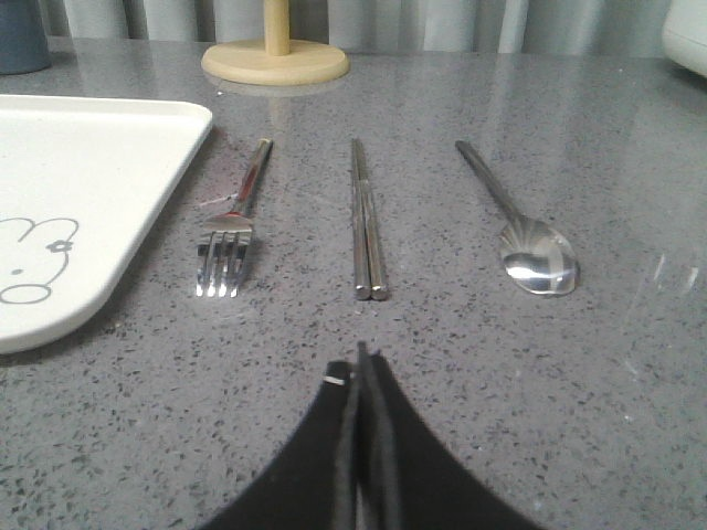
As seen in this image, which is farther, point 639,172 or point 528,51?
point 528,51

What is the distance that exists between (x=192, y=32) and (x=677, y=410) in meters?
0.656

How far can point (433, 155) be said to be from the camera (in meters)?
0.379

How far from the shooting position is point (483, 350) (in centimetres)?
21.4

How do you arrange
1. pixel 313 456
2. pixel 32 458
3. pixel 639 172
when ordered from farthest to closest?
pixel 639 172 > pixel 32 458 > pixel 313 456

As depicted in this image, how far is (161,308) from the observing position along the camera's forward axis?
0.228 metres

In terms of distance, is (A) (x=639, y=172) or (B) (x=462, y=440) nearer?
(B) (x=462, y=440)

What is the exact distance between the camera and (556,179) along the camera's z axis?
35.2cm

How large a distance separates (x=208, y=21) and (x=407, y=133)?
1.271ft

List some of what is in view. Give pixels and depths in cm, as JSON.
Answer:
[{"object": "spoon", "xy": [519, 226], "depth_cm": 29.3}, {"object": "fork", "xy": [230, 226], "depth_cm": 25.9}]

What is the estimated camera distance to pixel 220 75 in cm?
52.0

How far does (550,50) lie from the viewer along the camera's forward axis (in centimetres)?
66.8

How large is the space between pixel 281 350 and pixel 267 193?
5.31 inches

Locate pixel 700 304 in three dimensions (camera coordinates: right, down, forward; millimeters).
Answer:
(156, 23, 244)

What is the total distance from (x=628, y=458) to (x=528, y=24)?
1.971 feet

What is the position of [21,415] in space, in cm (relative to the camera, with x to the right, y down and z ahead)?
(-10.7, 5.3, 17.9)

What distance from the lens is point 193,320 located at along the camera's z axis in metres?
0.222

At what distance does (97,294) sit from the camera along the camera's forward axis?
21.2 centimetres
